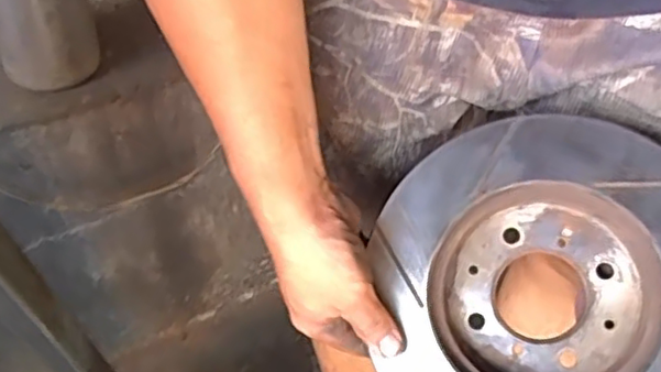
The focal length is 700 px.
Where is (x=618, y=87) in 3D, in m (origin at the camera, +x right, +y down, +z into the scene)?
(0.213, -0.072, 0.533)

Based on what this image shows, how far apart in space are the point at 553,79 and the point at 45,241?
0.699 metres

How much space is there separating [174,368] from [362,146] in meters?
0.689

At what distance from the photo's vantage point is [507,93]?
0.568 m

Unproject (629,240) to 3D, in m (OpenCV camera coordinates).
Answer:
(0.211, 0.039, 0.503)

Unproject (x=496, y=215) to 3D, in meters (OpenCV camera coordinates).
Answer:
(0.127, 0.023, 0.543)

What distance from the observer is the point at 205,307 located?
1.184m

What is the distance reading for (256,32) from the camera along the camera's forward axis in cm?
42.6

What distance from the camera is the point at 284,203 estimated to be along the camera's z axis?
458 millimetres

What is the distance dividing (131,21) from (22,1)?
0.735ft

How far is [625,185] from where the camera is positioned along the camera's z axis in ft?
1.599

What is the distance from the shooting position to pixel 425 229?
1.701 feet

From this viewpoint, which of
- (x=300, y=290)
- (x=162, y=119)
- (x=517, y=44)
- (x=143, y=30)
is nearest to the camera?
(x=300, y=290)

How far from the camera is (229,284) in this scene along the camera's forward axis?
3.846 ft

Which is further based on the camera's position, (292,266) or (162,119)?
(162,119)

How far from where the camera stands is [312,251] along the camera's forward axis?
0.466 meters

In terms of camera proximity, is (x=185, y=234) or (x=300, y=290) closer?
(x=300, y=290)

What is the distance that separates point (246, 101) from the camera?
0.432 meters

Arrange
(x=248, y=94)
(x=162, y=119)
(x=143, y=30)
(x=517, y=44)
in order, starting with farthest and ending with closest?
(x=143, y=30) > (x=162, y=119) > (x=517, y=44) > (x=248, y=94)

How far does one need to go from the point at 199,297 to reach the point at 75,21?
0.521 meters

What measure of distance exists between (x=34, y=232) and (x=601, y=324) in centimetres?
72.3

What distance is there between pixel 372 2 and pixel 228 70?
0.144 metres

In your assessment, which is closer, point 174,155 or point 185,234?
point 174,155
